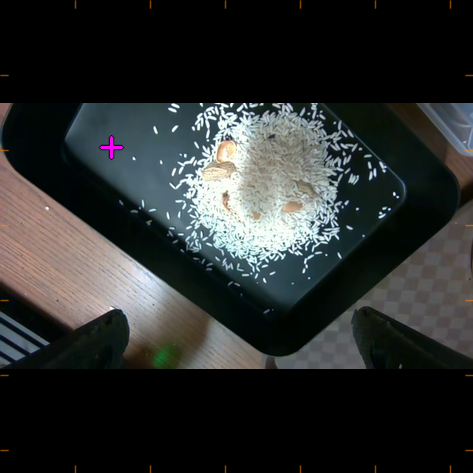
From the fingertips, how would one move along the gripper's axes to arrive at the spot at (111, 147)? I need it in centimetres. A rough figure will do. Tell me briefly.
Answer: About 10 cm left, 5 cm up and 14 cm forward.
